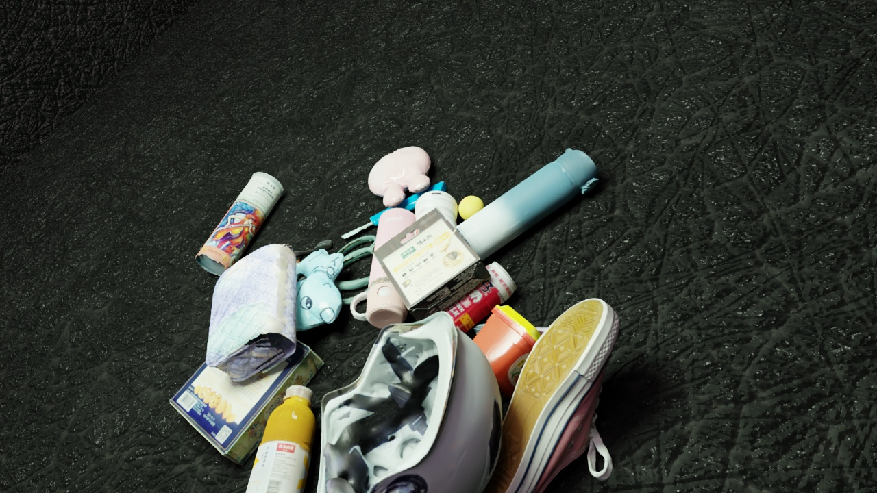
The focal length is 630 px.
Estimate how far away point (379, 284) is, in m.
0.917
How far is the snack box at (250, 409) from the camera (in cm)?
93.6
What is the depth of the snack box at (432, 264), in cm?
84.4
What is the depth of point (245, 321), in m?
0.896
